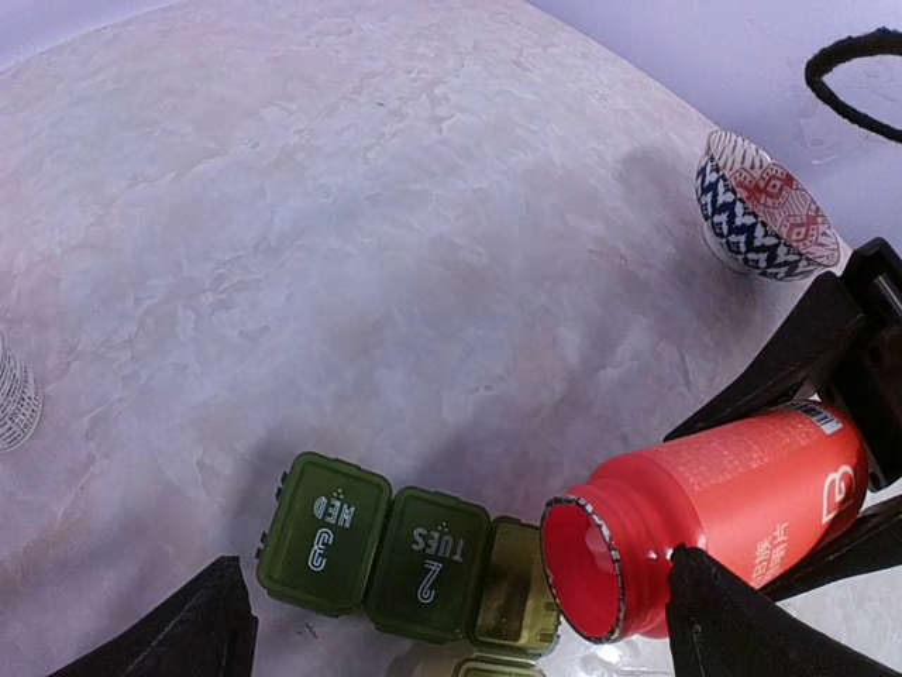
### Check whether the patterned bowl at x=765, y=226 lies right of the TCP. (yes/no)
yes

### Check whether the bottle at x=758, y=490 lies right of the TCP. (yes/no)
yes

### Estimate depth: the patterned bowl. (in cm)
Approximately 22.9 cm.

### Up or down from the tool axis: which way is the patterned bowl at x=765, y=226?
Up.

